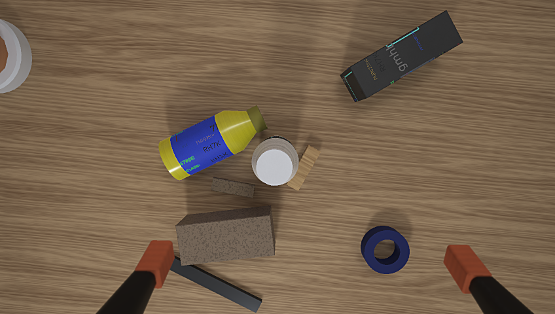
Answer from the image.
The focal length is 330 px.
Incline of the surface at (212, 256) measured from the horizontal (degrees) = 0
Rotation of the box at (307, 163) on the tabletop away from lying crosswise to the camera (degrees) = 60
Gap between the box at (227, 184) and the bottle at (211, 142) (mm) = 19
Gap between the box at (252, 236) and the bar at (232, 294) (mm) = 17
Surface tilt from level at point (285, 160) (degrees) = 0
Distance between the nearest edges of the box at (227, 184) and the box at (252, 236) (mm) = 13
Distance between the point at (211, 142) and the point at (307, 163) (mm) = 119
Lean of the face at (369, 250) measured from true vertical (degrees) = 90
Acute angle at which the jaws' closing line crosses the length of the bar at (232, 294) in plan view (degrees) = 27
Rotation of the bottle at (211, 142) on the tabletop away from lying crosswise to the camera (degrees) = 25
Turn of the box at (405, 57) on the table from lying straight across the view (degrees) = 30
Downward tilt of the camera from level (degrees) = 85
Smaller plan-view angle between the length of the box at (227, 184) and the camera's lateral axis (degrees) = 11
